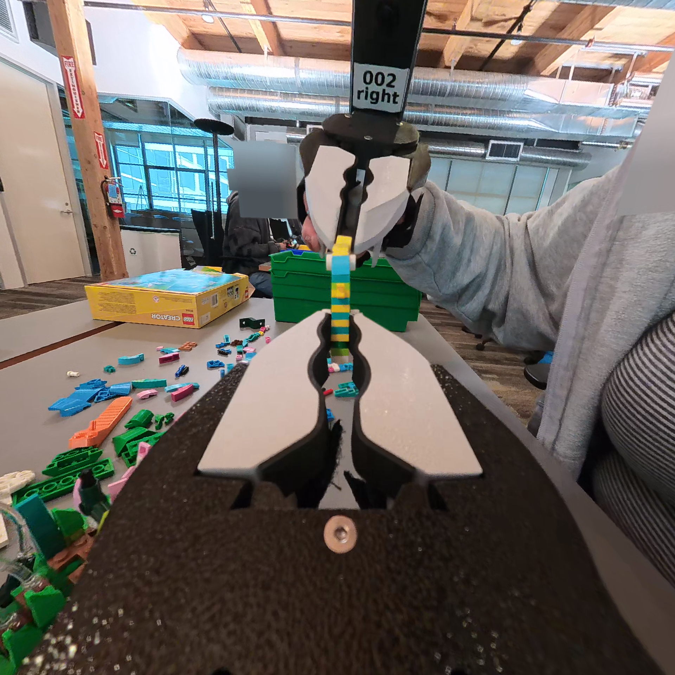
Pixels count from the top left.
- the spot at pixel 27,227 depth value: 133.6 in
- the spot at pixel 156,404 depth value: 11.1 in
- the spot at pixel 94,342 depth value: 16.2 in
